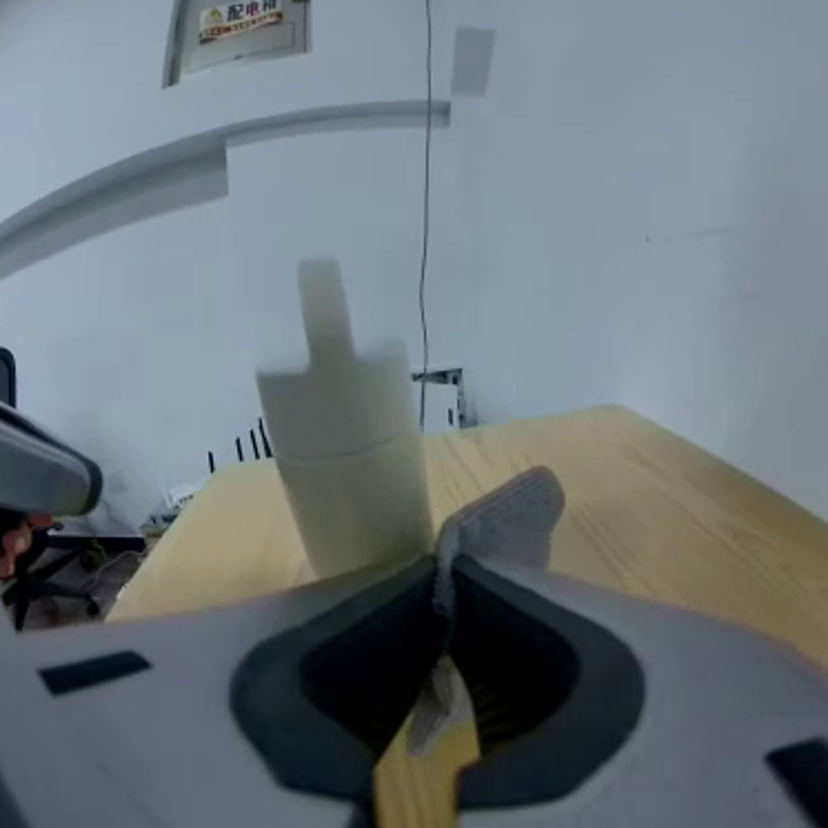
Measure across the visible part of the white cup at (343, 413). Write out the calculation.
Physical span ≈ 5.0 cm
Endpoints: (270, 429), (409, 399)
Span in pixels = √((409 - 270)² + (429 - 399)²) = 142 px
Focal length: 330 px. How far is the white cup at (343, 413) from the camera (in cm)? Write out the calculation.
Distance = focal length × physical span / span in pixels = 330 × 5.0 / 142 = 11.6 cm
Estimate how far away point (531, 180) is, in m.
0.64
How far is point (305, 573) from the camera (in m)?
0.23
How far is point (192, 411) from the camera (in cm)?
104.2
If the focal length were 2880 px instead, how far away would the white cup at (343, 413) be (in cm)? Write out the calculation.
Distance = focal length × physical span / span in pixels = 2880 × 5.0 / 142 = 101.4 cm
